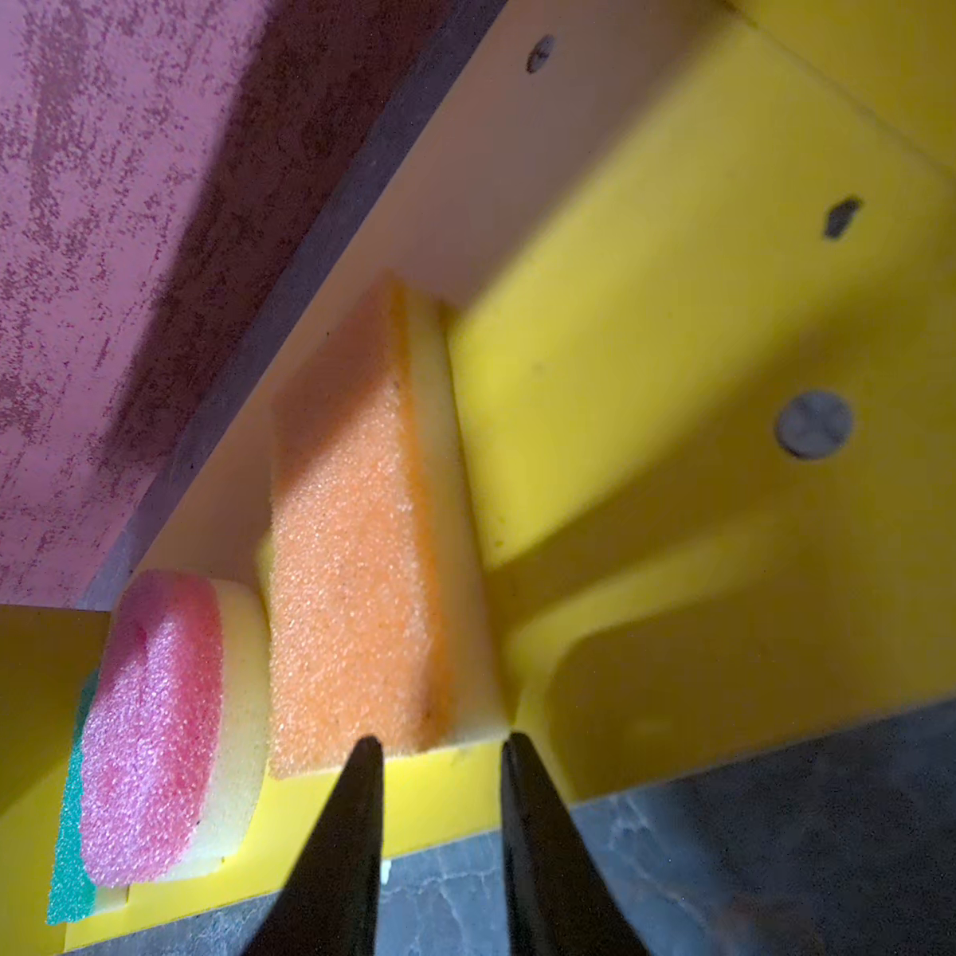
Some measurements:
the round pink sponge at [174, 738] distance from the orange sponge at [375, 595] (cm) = 10
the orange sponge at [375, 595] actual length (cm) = 11
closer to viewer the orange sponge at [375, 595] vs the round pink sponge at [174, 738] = orange sponge
